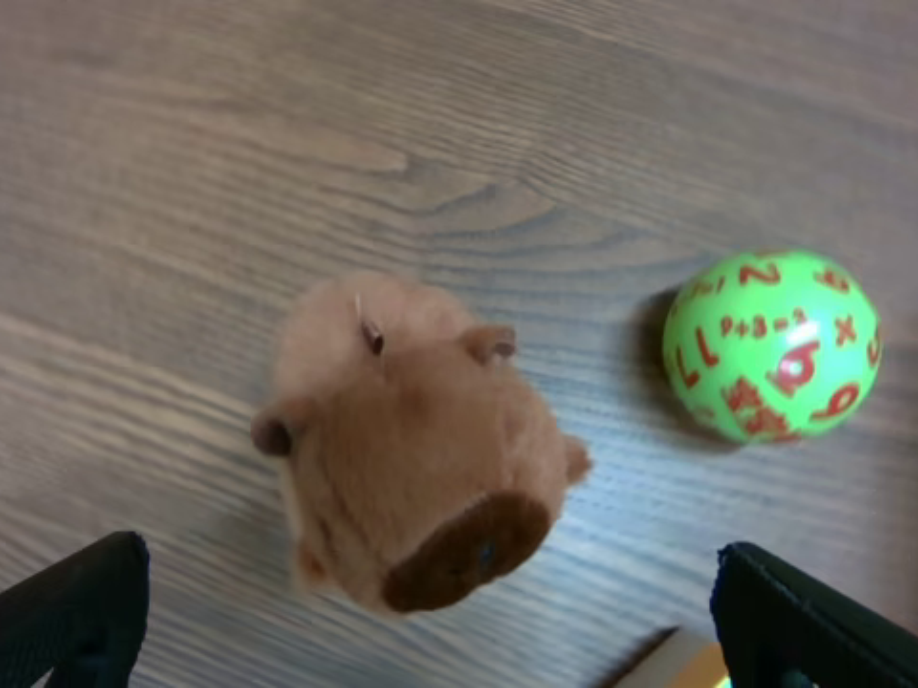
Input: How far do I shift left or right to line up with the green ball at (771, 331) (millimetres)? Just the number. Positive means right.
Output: 100
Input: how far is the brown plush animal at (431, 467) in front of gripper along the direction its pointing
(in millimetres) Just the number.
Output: 34
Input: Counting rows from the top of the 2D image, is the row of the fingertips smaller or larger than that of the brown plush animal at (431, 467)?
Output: larger
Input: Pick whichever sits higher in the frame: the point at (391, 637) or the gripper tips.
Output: the gripper tips
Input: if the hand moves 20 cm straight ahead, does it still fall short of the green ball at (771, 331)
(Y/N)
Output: N
